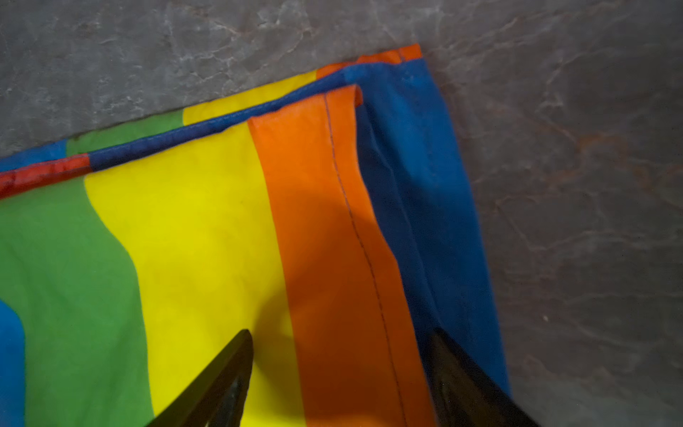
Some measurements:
Question: What lateral and vertical jog brings the TCP onto the line toward the orange hem strip at x=333, y=206, in centimetres? No need to be exact.
Answer: left by 0 centimetres, then up by 5 centimetres

Question: What's the distance from my viewpoint to the orange hem strip at x=333, y=206, in centimetres? No need to be exact.
Answer: around 9 centimetres

